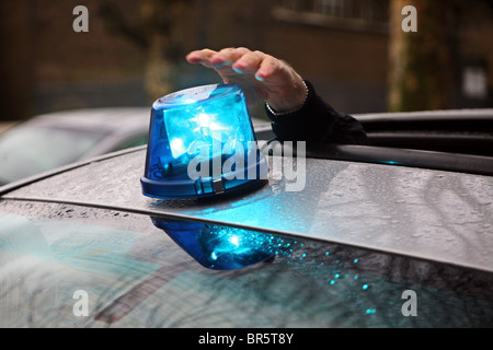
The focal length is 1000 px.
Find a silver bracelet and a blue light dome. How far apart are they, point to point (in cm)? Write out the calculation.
Silver bracelet: pixel (291, 111), depth ≈ 151.2 cm
Blue light dome: pixel (202, 144), depth ≈ 127.9 cm
Offset across the image ≈ 13.8 cm
Depth offset = 151.2 - 127.9 = 23.3 cm
Distance = √(offset across the image² + depth offset²) = √(13.8² + 23.3²) = 27.1 cm
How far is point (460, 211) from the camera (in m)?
1.210
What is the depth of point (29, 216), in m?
1.443
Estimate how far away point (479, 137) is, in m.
1.786
